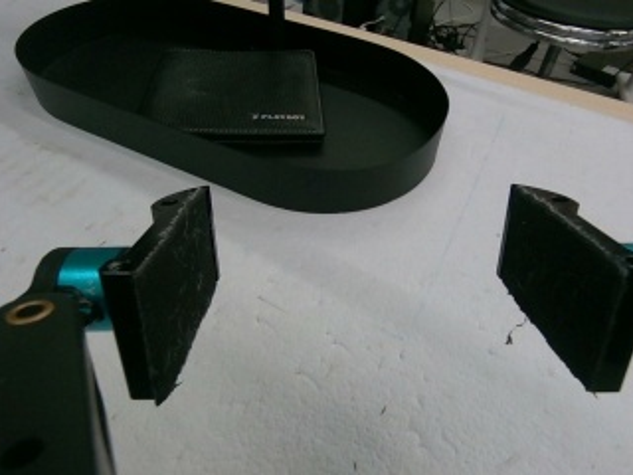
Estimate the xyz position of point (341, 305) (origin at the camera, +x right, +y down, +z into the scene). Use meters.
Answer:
(0.011, 0.030, 0.191)

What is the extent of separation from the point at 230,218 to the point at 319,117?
9.1cm

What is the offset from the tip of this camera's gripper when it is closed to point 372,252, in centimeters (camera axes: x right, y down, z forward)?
(1.7, 0.1, 10.1)

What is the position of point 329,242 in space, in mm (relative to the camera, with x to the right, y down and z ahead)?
(7, 2, 217)

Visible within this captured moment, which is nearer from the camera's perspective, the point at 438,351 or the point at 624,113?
the point at 438,351

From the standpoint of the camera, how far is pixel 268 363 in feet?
0.564

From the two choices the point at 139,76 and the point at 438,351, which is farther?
the point at 139,76

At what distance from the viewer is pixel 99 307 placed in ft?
0.267

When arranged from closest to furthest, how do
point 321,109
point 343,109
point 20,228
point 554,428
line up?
point 554,428 → point 20,228 → point 321,109 → point 343,109

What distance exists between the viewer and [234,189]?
0.236m

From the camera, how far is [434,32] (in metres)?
1.805

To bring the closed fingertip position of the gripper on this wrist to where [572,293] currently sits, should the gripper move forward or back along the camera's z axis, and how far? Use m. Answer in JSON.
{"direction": "back", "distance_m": 0.025}

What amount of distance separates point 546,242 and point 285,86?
228 millimetres

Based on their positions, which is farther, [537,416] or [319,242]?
[319,242]

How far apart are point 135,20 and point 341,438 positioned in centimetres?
36.0

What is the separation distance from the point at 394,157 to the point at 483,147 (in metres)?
0.062

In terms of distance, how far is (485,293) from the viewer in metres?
0.199

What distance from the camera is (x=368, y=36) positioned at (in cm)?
42.1

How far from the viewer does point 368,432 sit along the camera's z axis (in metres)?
0.155

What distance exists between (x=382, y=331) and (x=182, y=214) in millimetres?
114

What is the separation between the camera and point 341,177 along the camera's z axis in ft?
0.695

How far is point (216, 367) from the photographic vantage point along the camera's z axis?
0.170 m

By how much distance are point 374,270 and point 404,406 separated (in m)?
0.065

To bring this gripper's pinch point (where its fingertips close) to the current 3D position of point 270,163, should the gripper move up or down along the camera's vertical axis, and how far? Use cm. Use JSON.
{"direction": "up", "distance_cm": 4.3}

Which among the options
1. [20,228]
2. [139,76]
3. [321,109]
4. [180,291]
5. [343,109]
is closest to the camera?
[180,291]

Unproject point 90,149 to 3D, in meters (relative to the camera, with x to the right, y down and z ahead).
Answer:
(-0.136, -0.053, 0.259)

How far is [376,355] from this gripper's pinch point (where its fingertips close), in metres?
0.077
